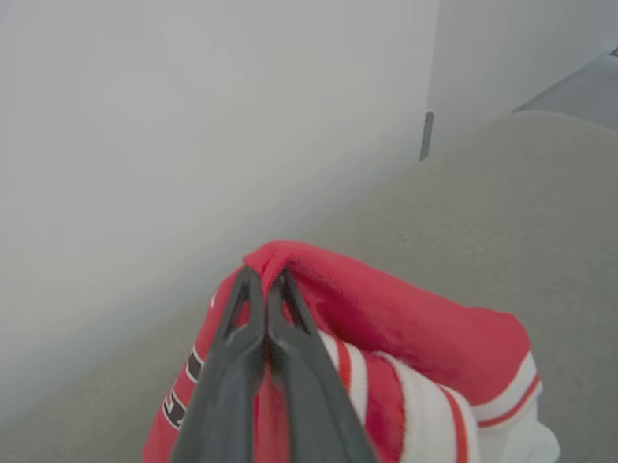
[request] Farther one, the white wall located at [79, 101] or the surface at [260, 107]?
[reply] surface at [260, 107]
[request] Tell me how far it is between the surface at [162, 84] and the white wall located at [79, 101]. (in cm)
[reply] 8.3
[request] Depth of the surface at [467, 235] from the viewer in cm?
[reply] 48.2
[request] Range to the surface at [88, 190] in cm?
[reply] 39.0
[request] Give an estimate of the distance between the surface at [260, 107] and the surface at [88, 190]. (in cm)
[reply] 22.0
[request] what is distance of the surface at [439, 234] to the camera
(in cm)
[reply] 49.0
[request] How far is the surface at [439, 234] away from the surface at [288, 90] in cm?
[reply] 25.5
